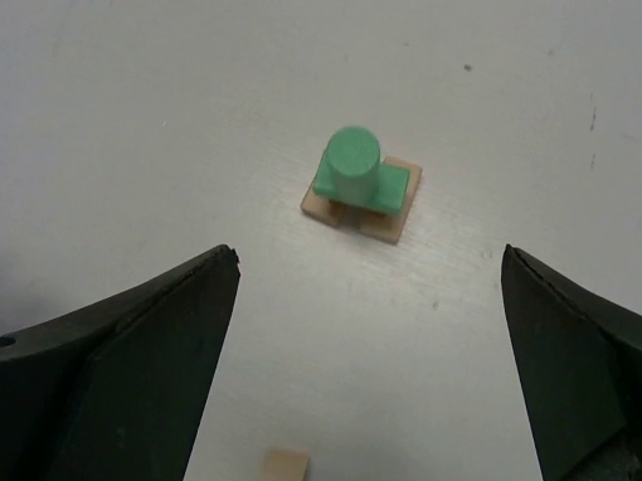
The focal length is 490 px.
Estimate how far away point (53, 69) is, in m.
0.41
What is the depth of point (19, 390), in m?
0.06
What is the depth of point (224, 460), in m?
0.33
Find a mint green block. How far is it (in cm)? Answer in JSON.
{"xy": [354, 178], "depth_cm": 27.1}
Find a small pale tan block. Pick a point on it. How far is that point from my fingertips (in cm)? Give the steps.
Where the fingertips would meet: pixel (368, 259), depth ≈ 14.9 cm
Small pale tan block: pixel (281, 476), depth ≈ 31.6 cm
Ahead = object depth - fingertip depth = 31.6 - 14.9 = 16.7 cm
Right of the fingertips ≈ -6.3 cm
Down from the fingertips ≈ 15.9 cm
Distance = sqrt(ahead^2 + right^2 + down^2) = sqrt(16.7^2 + (-6.3)^2 + 15.9^2) = 23.9 cm
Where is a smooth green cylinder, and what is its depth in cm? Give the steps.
Pixel: (354, 149)
Edges: (329, 165), (379, 165)
Apparent span = 379 - 329 = 50 px
Real span ≈ 2.7 cm
Depth = focal length * real span / apparent span = 490 * 2.7 / 50 = 26.5 cm
